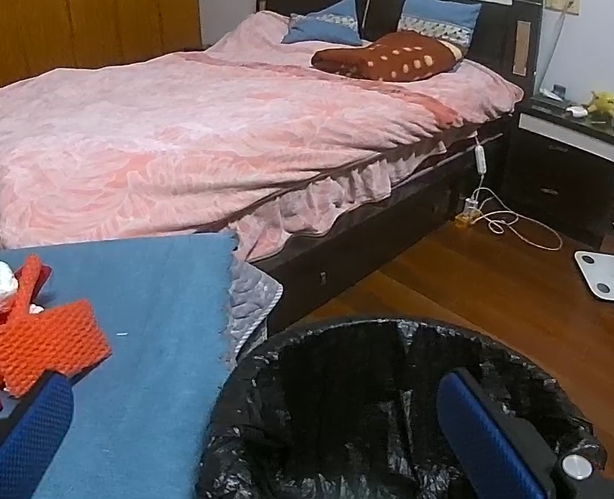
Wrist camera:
point (287,236) observed depth: 1.07m
point (286,74) camera distance: 1.58m
point (153,399) depth: 0.38m
closer to viewer point (413,219) vs point (138,38): Point (413,219)
point (512,129) z distance from camera: 1.65m
measured distance point (153,399) to point (413,219): 1.22m
sensor-to-point (404,100) distance: 1.33m
Distance (point (138,38), point (404,100)): 2.69m
